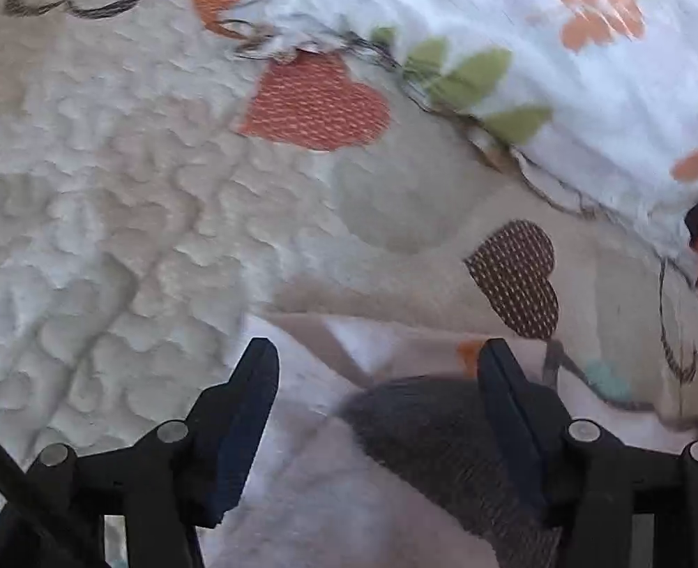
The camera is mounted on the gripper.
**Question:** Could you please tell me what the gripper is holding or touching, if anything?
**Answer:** Nothing clearly held; its open fingers are over a pale cloth with a dark grey patch.

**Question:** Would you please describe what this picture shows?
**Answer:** A black two-fingered gripper reaches over a pale cloth with a dark grey patch, which lies on a beige quilted fabric printed with hearts, with a white leaf-and-flower-patterned fabric at the upper right.

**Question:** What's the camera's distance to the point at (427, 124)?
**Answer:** 25.7 cm

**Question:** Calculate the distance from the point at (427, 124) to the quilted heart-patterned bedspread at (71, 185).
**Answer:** 21.0 cm

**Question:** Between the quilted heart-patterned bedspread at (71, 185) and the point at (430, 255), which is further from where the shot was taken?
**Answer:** The point at (430, 255)

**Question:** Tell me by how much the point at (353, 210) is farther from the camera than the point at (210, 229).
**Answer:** 3.2 cm

